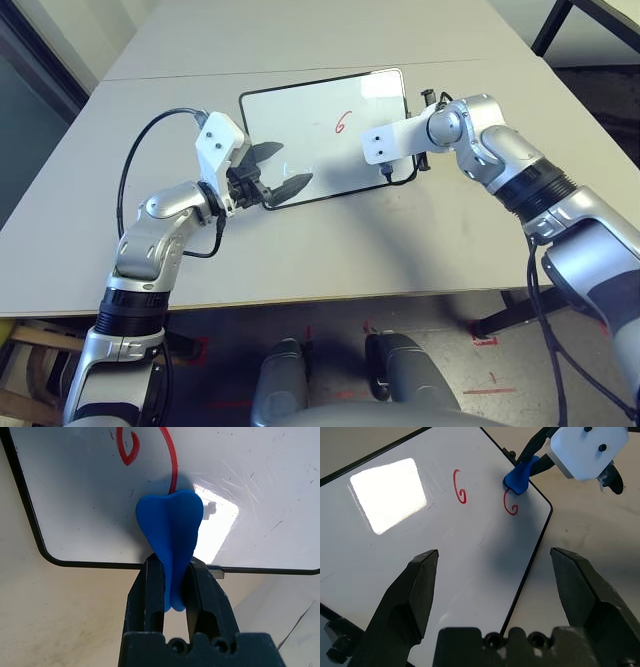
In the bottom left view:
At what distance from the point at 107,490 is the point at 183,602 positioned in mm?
79

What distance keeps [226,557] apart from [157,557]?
60 mm

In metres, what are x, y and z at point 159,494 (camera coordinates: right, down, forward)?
(0.001, -0.030, 0.111)

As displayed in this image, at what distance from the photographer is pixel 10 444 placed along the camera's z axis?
0.090m

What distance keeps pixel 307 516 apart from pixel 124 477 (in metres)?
0.119

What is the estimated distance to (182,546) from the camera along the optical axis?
4.15 inches

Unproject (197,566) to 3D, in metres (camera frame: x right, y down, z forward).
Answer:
(0.022, 0.011, 0.105)

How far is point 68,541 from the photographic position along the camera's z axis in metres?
0.122

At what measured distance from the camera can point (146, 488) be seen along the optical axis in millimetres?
109

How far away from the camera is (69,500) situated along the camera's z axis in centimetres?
10.8

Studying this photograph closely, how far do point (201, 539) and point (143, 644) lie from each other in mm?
86

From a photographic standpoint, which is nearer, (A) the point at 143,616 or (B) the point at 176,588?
(A) the point at 143,616

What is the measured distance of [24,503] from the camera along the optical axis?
0.105m

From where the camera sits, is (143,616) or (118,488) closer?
(143,616)

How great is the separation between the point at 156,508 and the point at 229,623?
61 mm

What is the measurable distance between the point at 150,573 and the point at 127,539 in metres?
0.039

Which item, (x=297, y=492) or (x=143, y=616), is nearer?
(x=143, y=616)

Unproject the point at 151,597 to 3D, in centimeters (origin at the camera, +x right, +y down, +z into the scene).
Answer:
(-0.2, 2.1, 8.3)

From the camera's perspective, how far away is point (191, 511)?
98mm

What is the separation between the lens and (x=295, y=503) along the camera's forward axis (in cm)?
12.1

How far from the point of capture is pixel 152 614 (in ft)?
0.251
